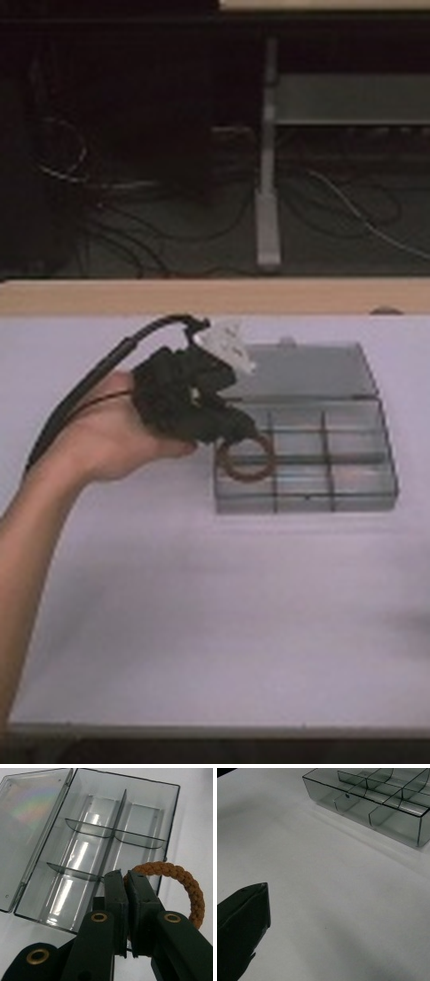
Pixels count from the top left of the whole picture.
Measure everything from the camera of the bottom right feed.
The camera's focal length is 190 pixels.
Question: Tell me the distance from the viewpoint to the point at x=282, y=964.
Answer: ~0.161 metres

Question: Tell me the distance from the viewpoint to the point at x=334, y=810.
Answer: ~0.265 metres

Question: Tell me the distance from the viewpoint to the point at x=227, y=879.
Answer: ~0.250 metres

